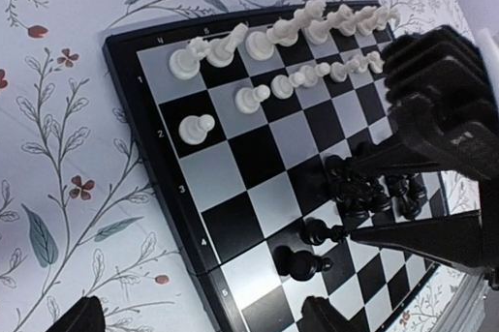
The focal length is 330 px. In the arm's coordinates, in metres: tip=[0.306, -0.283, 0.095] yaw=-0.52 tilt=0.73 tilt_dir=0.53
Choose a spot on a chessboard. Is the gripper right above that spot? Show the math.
Chessboard: at (237, 194)
Where the gripper would land: (138, 267)
Error right in the image: about 0.053 m
Error up in the image: about 0.042 m
Image right, in the arm's axes = (cos(yaw), sin(yaw)) = (cos(-0.52), sin(-0.52)) = (0.868, -0.497)
Image up, in the arm's axes = (-sin(yaw), cos(yaw)) = (0.497, 0.868)
Move = error right * image right + error up * image up = 0.053 * (0.868, -0.497) + 0.042 * (0.497, 0.868) = (0.067, 0.010) m
New position = tip + move = (0.306, -0.283) + (0.067, 0.010) = (0.373, -0.273) m
Length of the move = sqrt(0.067^2 + 0.010^2) = 0.068 m
Lined up (within 0.02 m)? 0.068 >= 0.02, so no
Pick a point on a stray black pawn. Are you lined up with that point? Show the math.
Stray black pawn: at (299, 264)
Where the gripper would land: (138, 267)
Error right in the image: about 0.090 m
Error up in the image: about -0.002 m
Image right, in the arm's axes = (cos(yaw), sin(yaw)) = (cos(-0.52), sin(-0.52)) = (0.868, -0.497)
Image up, in the arm's axes = (-sin(yaw), cos(yaw)) = (0.497, 0.868)
Move = error right * image right + error up * image up = 0.090 * (0.868, -0.497) + (-0.002) * (0.497, 0.868) = (0.077, -0.046) m
New position = tip + move = (0.306, -0.283) + (0.077, -0.046) = (0.383, -0.329) m
Length of the move = sqrt(0.077^2 + (-0.046)^2) = 0.090 m
Lined up (within 0.02 m)? 0.090 >= 0.02, so no
